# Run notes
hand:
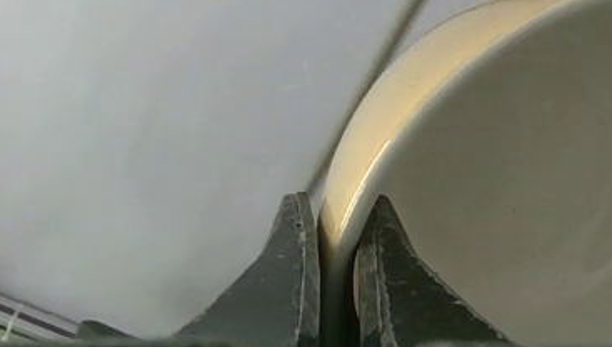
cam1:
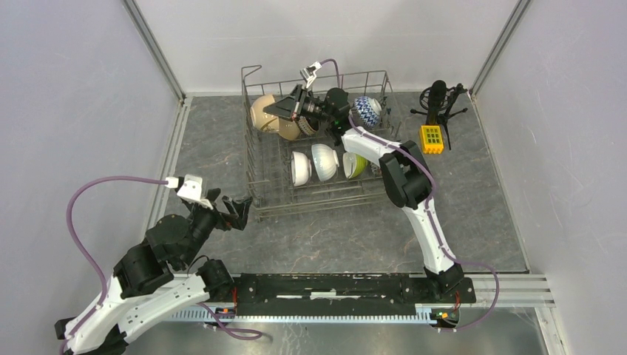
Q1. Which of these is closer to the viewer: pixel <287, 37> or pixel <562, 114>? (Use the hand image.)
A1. pixel <562, 114>

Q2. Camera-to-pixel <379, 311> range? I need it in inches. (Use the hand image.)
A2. 3.5

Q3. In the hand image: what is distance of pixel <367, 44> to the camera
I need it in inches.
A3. 23.8

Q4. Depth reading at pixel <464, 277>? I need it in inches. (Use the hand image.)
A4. 6.7

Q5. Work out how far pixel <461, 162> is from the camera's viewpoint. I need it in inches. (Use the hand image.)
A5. 6.3

